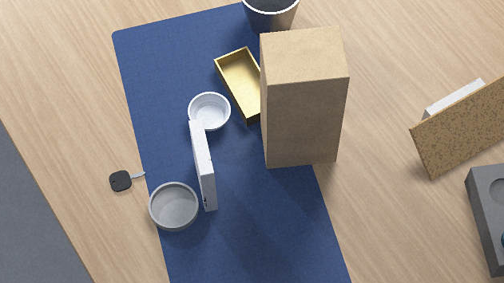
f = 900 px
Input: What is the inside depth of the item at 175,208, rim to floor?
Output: approx. 1.0 centimetres
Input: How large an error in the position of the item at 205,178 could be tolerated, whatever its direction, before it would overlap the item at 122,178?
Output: approx. 6.7 centimetres
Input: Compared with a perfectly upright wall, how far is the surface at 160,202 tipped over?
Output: approx. 90 degrees
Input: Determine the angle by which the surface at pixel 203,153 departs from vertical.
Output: approx. 90 degrees
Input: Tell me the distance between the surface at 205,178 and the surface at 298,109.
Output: approx. 13.8 centimetres
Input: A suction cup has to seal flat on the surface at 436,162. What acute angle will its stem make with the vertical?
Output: approx. 41 degrees
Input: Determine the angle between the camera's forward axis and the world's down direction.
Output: approx. 27 degrees
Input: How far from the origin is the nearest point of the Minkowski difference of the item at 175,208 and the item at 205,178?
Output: approx. 0.6 centimetres
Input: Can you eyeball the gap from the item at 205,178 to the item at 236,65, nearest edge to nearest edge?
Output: approx. 7.1 centimetres
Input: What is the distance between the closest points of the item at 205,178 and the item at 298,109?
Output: approx. 7.4 centimetres
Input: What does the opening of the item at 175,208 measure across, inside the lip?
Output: approx. 5.9 centimetres
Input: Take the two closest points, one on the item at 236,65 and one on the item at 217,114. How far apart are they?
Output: approx. 1.1 centimetres
